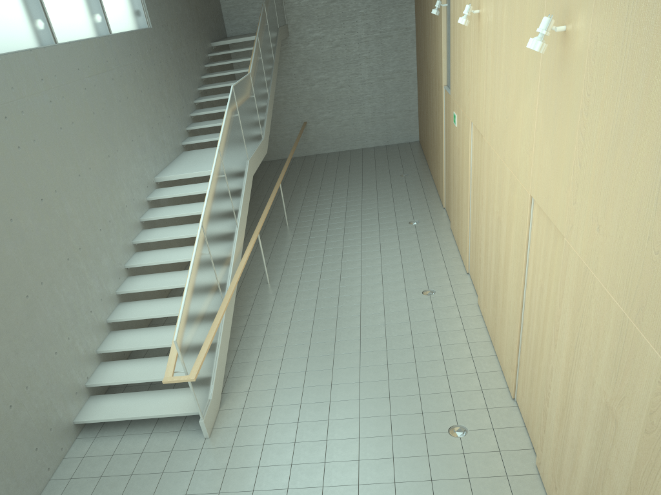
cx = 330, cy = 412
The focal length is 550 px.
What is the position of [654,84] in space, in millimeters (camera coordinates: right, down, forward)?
(1360, -1371, 2299)

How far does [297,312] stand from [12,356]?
12.3 feet

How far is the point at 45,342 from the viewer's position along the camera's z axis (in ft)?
18.5

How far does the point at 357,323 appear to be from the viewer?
7.28 metres

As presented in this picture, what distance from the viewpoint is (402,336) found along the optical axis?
270 inches

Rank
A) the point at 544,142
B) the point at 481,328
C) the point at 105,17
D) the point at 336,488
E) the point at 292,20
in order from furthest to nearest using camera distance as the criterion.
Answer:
the point at 292,20, the point at 105,17, the point at 481,328, the point at 336,488, the point at 544,142

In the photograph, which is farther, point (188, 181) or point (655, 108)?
point (188, 181)

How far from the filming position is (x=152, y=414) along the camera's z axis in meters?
5.93

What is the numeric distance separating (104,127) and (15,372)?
393cm

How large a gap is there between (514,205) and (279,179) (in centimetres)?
666

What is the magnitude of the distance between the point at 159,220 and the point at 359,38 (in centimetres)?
874

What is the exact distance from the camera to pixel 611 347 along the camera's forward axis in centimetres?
296

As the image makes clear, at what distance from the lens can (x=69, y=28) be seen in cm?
661

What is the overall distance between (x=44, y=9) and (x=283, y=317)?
14.3 ft

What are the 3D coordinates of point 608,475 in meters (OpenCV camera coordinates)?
(1.59, 0.37, 3.14)

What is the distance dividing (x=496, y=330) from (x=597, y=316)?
3.04 m

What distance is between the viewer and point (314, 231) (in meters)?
10.4

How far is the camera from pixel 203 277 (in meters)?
5.98

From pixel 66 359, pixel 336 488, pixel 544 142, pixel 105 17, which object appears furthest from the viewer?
pixel 105 17

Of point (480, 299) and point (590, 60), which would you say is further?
point (480, 299)

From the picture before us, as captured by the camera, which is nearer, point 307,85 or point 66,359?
point 66,359

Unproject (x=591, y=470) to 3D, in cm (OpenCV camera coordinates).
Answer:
(163, 37, 341)

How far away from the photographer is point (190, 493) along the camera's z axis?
5110 mm
